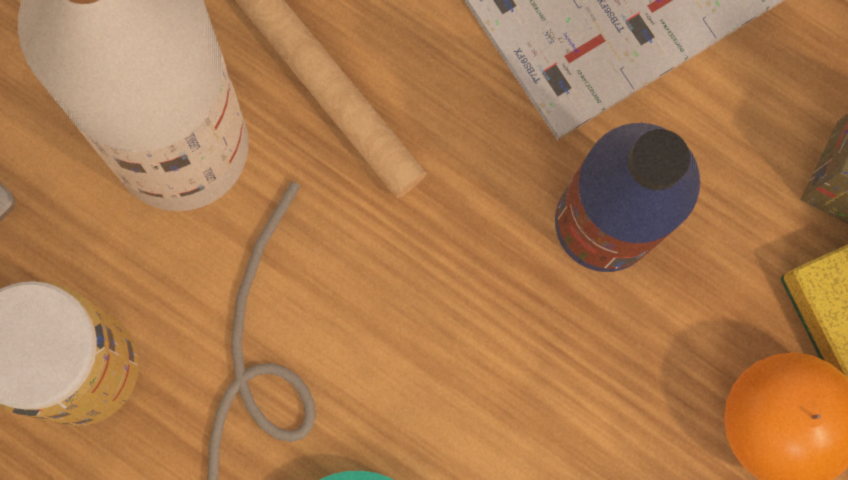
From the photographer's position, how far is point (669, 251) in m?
0.88

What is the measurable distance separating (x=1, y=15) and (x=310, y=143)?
0.714ft

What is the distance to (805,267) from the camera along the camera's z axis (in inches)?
33.24

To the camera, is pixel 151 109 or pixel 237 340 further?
pixel 237 340

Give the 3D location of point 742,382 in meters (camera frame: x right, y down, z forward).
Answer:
(0.190, 0.085, 0.814)

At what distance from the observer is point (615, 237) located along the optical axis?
0.77m

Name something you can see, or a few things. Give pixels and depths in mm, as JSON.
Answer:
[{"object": "jar", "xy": [62, 356], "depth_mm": 714}]

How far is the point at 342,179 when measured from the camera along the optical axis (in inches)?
34.47

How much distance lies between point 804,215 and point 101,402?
0.46 m

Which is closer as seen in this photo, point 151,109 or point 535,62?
point 151,109

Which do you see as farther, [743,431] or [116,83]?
[743,431]

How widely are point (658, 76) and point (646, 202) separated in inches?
7.19

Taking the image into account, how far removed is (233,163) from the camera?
0.84 metres

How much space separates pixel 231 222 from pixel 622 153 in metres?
0.27

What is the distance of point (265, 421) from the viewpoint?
84.0cm

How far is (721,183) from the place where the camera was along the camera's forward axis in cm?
88.5

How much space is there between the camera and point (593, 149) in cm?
75.9

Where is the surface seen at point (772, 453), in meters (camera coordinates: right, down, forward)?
(0.201, 0.123, 0.790)
